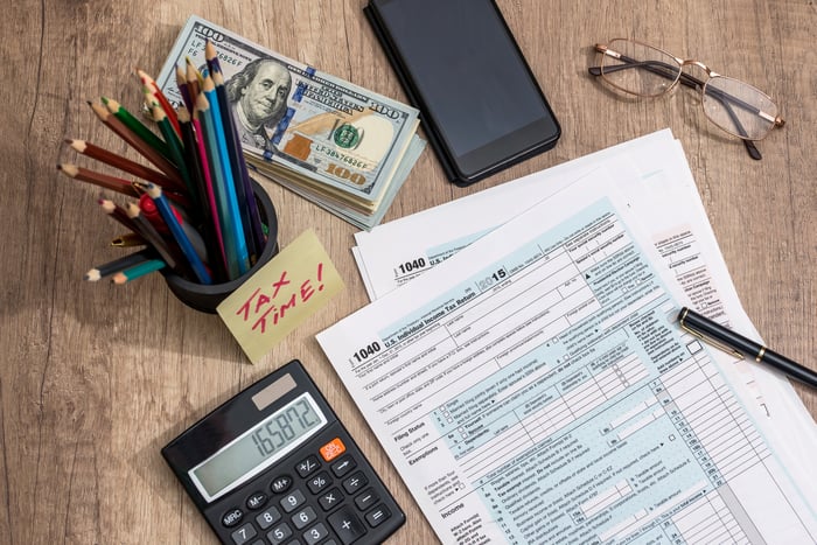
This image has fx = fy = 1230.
What's the distance to the yellow sticky note located at column 280, row 295 from the camera position? -> Around 720 mm.
If you measured from the camera, would the eyeglasses located at column 714, row 90 or the colored pencil located at column 225, row 179 be closer? -> The colored pencil.
What is the Euclidean distance between the yellow sticky note located at column 280, row 295 and the point at column 123, row 46? -> Around 203 mm.
Which object lies further away from the lens, the black pencil cup located at column 224, row 290 or the point at column 733, row 109? -> The point at column 733, row 109.
What depth would a depth sensor at the camera report for the blue pencil located at column 235, row 154? -> Around 642 mm.
What's the depth of the hundred dollar bill located at column 301, row 118 in this frame? -> Around 769 mm.
